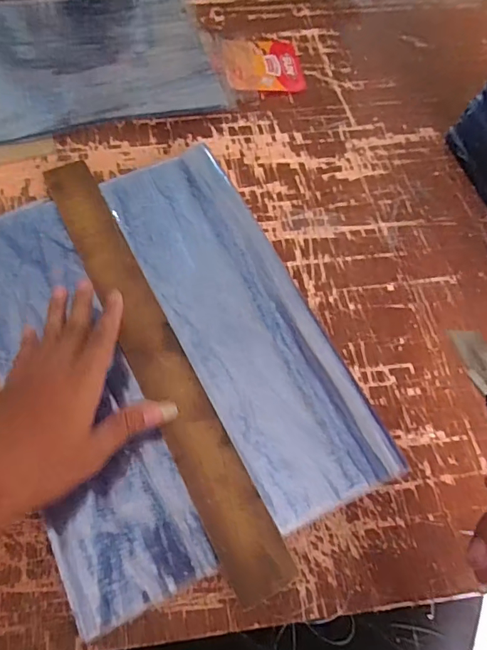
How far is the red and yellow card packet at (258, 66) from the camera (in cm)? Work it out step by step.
Edges: (222, 65), (300, 66)
Real size ~ 10.1 cm
Size in the image = sqrt((300 - 222)**2 + (66 - 65)**2) = 78 px
Focal length ~ 450 px
Distance from the camera = focal length * real size / size in the image = 450 * 10.1 / 78 = 58.3 cm
